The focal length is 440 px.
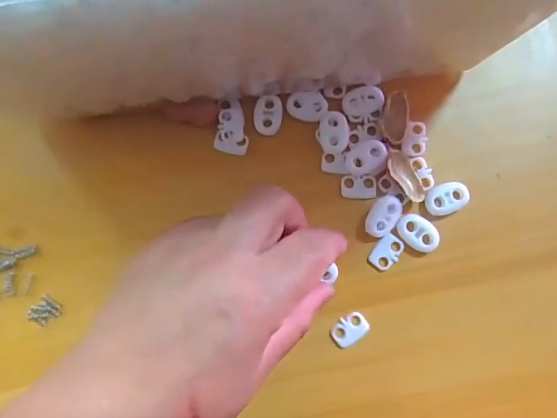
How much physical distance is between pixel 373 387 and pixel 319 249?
0.285 feet

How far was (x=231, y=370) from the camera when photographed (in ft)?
0.518

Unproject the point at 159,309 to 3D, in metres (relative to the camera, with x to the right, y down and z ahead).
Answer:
(-0.043, 0.037, 0.159)

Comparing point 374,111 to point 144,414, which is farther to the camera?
point 374,111

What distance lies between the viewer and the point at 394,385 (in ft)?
0.722

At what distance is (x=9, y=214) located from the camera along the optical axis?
9.51 inches

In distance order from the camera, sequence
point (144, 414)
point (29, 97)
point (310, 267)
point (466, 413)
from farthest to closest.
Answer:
point (466, 413) > point (29, 97) > point (310, 267) > point (144, 414)

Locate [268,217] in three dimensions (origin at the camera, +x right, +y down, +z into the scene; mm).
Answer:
(-4, 4, 182)

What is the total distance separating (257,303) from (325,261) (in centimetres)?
4.0

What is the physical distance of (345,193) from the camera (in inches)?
9.11

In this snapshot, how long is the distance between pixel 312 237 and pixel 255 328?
0.047m

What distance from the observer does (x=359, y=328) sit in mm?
222

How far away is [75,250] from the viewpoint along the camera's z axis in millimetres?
237

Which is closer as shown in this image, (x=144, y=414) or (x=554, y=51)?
(x=144, y=414)

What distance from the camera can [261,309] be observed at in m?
0.159

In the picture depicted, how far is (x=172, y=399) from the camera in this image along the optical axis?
0.151 metres

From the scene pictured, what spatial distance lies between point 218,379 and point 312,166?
122mm

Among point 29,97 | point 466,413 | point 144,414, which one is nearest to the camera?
point 144,414

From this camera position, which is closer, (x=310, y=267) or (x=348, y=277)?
(x=310, y=267)

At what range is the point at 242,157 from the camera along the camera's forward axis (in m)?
0.238

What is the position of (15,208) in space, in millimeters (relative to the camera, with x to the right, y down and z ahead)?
(-146, -1, 243)

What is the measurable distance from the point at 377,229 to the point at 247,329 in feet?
0.314

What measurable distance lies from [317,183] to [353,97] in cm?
5.0
